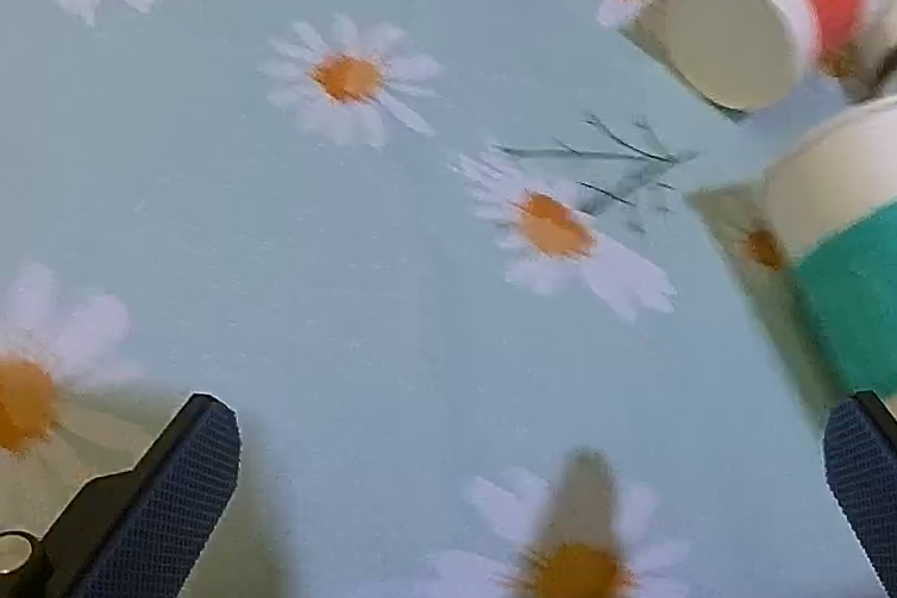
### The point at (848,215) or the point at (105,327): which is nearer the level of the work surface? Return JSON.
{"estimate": "point at (105,327)"}

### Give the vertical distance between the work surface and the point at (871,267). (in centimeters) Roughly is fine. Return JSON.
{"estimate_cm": 4}

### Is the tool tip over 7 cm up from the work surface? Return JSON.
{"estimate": false}

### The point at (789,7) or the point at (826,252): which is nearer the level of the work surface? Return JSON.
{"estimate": "point at (826,252)"}

